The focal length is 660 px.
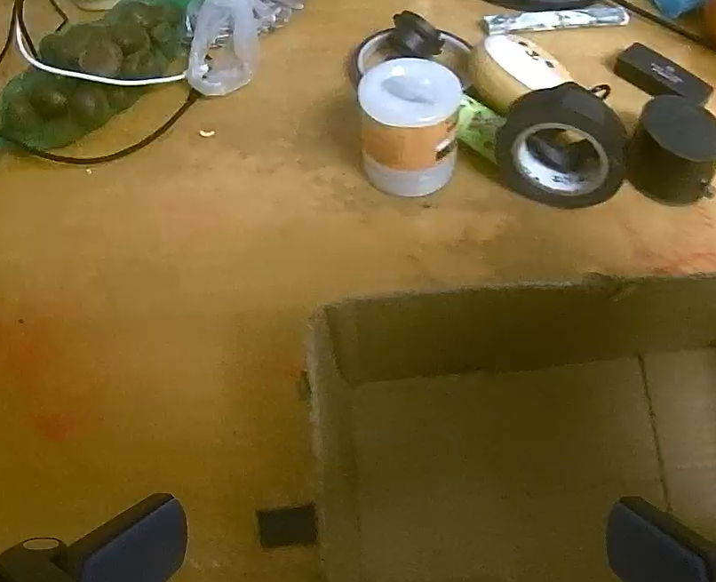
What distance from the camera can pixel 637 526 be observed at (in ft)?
0.374

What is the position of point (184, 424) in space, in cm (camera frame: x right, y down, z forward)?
(-8.5, 6.4, 31.1)

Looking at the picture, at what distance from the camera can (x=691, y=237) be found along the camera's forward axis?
0.354 meters

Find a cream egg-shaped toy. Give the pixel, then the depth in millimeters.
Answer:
(518,65), 374 millimeters

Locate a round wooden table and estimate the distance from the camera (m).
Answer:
(136, 255), 0.367 m

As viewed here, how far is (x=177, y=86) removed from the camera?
0.443 meters

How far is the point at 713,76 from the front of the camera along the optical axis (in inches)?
17.13

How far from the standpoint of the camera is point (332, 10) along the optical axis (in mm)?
488

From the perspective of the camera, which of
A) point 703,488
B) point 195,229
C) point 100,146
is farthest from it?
point 100,146

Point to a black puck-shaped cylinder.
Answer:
[677, 147]

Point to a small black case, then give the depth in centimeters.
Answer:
(663,69), 41.5 centimeters

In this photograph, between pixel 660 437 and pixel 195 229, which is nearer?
pixel 660 437

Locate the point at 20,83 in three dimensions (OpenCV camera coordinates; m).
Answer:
(-0.235, -0.149, 0.403)

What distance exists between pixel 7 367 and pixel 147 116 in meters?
0.194

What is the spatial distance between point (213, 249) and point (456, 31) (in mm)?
250

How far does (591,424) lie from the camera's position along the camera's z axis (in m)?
0.294

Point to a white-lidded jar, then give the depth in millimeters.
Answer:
(408, 127), 330 millimeters

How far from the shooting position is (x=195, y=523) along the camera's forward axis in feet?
0.931

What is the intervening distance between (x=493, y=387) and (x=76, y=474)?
0.210 m

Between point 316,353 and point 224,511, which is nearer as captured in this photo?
point 316,353

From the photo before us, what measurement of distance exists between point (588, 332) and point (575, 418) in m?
0.043

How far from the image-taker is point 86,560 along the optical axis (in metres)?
0.097
